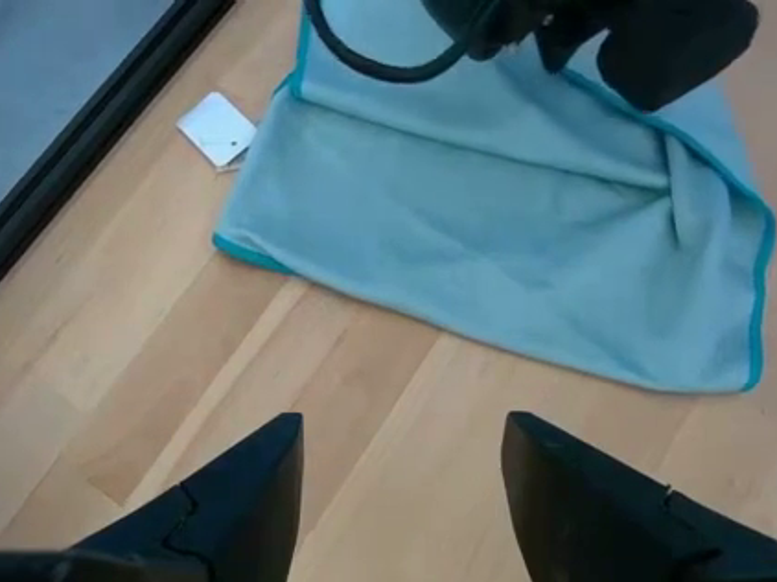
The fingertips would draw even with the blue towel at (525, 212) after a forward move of 0.27 m.
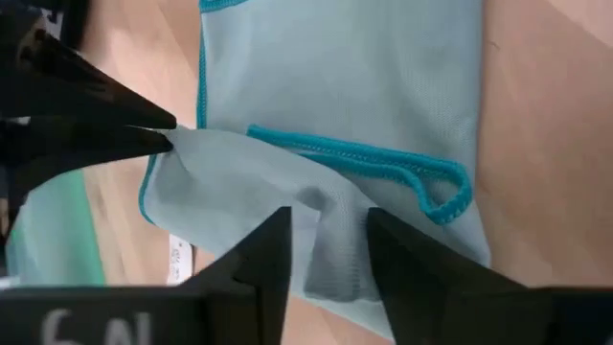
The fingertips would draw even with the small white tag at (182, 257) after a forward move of 0.11 m.
